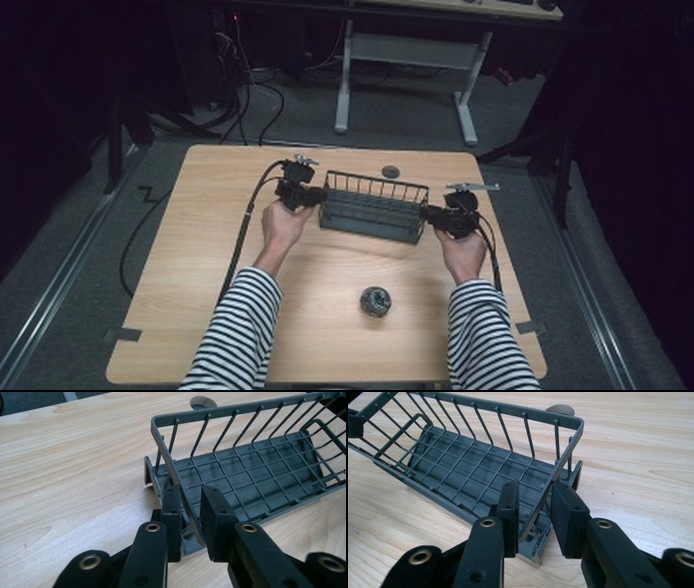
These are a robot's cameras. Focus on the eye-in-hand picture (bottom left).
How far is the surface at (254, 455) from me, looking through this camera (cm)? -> 24.0 centimeters.
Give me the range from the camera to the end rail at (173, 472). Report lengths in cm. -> 12.3 centimeters.
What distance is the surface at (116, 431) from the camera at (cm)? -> 25.1 centimeters.
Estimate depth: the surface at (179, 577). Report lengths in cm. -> 17.6 centimeters.
